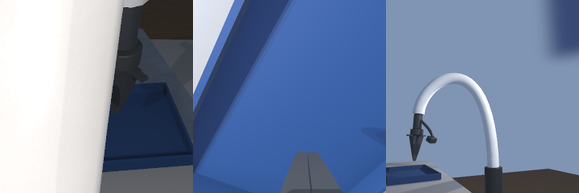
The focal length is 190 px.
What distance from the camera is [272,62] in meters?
0.149

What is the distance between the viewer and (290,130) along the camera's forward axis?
18.1cm

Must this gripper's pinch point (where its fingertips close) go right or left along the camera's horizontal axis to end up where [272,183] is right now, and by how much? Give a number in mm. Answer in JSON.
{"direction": "left", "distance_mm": 30}

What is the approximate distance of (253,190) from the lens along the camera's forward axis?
22.0 centimetres

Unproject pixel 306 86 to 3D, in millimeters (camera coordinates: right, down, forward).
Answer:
(14, -8, 160)

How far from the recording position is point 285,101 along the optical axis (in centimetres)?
16.6

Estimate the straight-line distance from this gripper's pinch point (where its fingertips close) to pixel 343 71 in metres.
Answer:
0.076

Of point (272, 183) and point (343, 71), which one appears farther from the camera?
point (272, 183)

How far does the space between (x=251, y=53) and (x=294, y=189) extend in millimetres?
101

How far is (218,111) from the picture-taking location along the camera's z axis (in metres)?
0.168

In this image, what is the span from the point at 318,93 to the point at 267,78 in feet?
0.151

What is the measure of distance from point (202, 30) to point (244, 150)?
0.118 m

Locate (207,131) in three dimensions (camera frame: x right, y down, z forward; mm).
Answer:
(-78, 34, 178)

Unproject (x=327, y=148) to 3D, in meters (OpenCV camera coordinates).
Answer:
(0.039, 0.053, 0.193)

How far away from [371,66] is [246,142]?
134mm

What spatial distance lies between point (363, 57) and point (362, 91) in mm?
30

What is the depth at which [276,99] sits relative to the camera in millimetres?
164

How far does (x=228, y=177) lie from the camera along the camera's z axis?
209 millimetres

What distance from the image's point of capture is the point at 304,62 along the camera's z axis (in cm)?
15.0

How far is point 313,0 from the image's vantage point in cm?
12.9

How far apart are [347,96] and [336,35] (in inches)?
2.15
